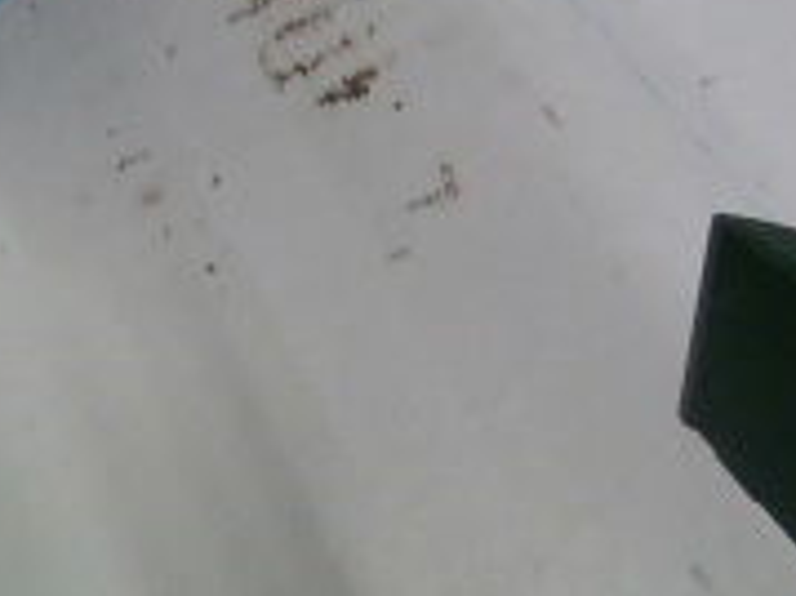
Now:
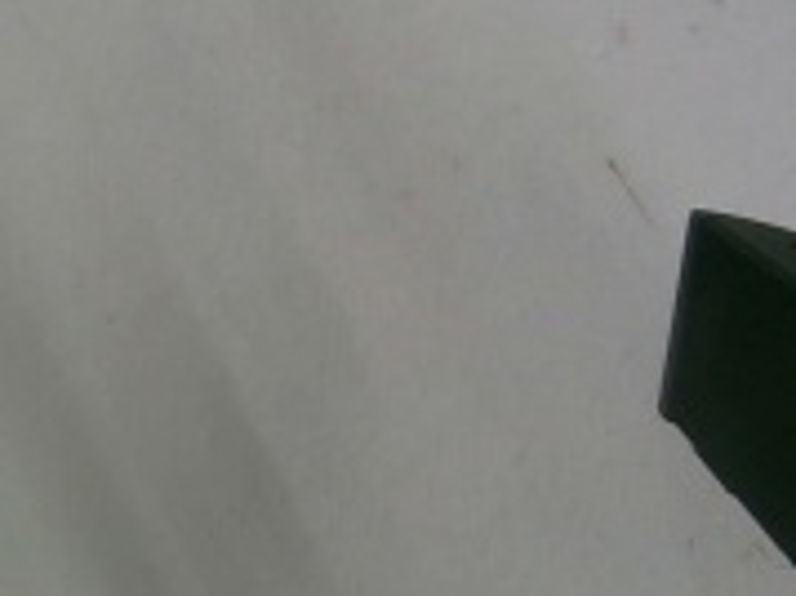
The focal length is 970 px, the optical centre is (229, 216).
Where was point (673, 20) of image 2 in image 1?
hidden
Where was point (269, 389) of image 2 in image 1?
out of view
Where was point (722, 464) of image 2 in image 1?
on the gripper
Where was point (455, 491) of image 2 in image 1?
out of view
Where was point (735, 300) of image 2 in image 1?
on the gripper
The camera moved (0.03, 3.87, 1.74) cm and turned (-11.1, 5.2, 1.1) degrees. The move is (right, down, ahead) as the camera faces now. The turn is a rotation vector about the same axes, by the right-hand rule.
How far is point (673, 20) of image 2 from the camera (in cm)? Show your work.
Same point in image 1: hidden, so can't triangulate
Depth ≈ 19.1 cm
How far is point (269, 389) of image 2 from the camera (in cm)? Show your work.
Same point in image 1: out of view, so can't triangulate
Depth ≈ 17.1 cm
